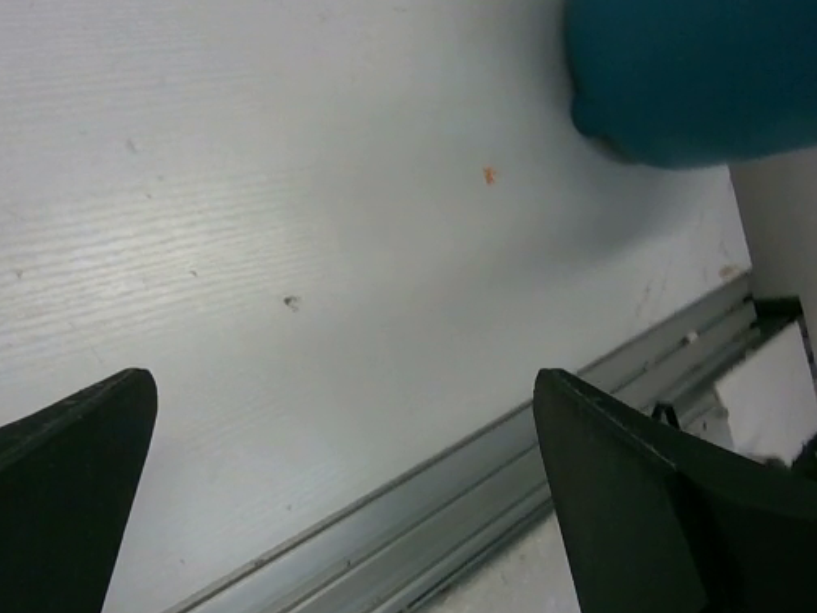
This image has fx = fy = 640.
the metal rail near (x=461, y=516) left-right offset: right 2.5 inches
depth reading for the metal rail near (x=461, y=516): 15.0 inches
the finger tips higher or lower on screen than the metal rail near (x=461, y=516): higher
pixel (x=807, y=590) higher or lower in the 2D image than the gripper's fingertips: lower
